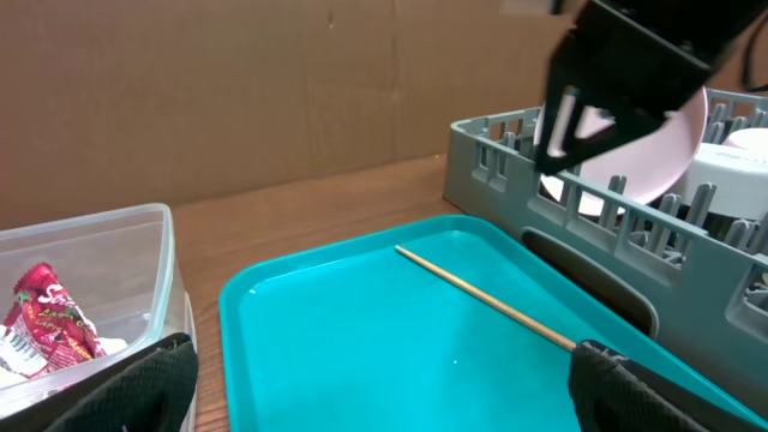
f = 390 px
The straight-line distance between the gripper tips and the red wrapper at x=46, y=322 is 261 mm.
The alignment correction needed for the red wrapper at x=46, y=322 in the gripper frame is 214 mm to the left and 94 mm down.
